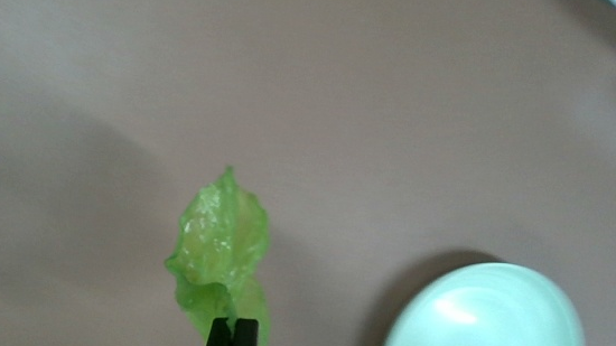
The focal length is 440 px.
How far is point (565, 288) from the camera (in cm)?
42.3
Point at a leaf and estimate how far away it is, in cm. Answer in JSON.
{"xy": [224, 241], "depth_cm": 15.8}
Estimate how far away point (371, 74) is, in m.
0.368
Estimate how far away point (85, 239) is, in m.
0.337
